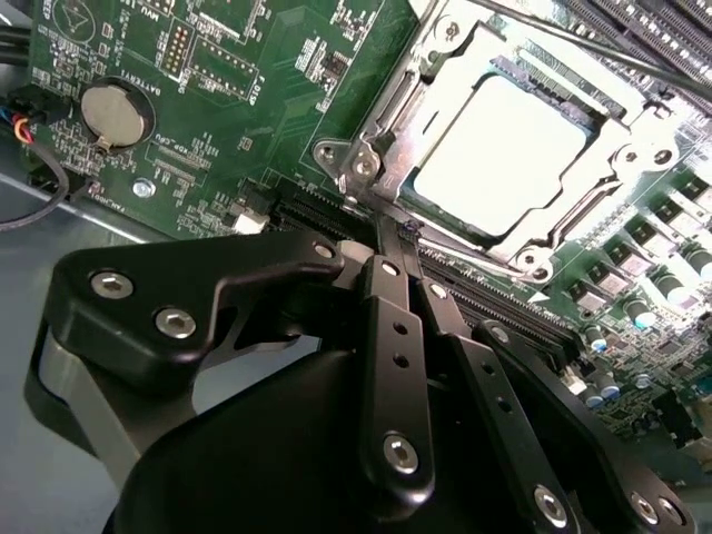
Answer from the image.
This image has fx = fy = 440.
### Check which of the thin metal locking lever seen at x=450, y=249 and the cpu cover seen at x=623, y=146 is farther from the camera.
The thin metal locking lever

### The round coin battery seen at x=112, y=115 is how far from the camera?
Roughly 14.0 cm

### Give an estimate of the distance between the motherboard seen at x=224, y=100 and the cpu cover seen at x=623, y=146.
Roughly 12.7 cm

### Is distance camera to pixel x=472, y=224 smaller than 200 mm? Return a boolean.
True

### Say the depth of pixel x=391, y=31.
Roughly 12.6 cm

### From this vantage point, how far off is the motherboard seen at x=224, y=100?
Roughly 14.1 cm

